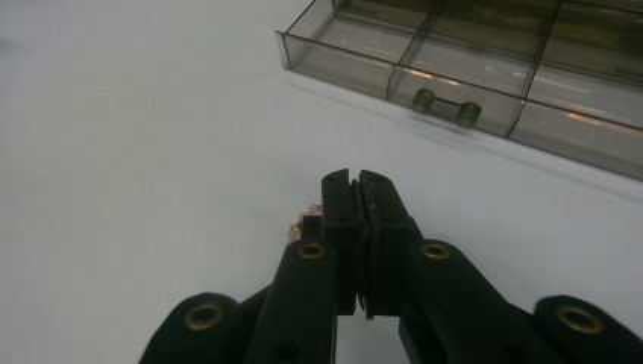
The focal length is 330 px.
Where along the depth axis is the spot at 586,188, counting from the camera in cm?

About 16.2 cm.

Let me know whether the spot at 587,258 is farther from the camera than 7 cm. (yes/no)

Yes.

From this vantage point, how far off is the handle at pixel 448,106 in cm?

About 18.0 cm.

